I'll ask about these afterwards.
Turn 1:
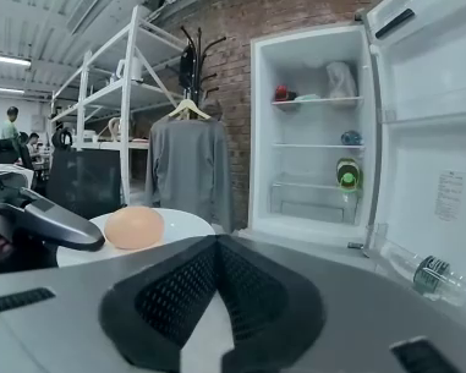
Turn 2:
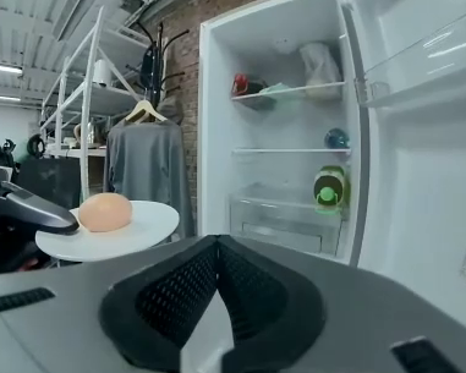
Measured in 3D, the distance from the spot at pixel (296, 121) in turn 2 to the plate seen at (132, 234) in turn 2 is thirty-three inches.
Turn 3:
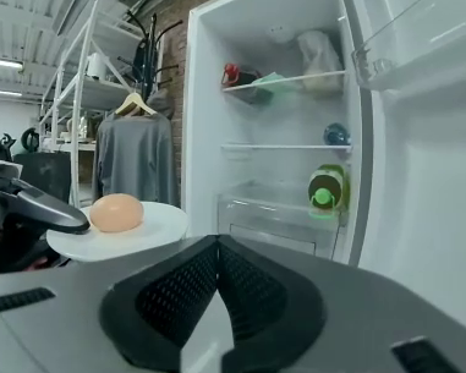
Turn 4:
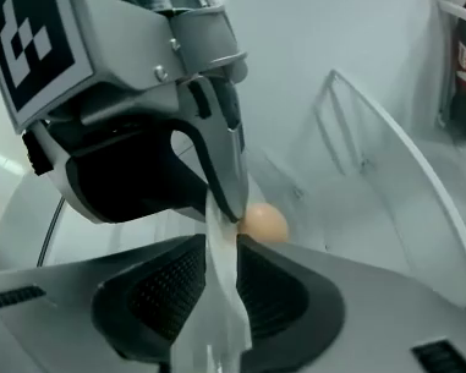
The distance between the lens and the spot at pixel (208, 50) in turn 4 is three inches.
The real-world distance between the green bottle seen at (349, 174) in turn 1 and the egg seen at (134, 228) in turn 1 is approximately thirty inches.
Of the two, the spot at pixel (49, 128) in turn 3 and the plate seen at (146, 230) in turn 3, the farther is the spot at pixel (49, 128) in turn 3.
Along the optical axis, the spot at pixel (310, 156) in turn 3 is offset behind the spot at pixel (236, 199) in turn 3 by six inches.
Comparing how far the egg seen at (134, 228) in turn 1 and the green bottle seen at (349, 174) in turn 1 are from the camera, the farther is the green bottle.
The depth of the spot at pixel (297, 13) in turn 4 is five inches.
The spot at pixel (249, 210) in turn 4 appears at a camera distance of six inches.
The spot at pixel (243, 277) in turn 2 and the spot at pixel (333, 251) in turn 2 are twenty-one inches apart.
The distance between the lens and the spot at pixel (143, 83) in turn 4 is two inches.
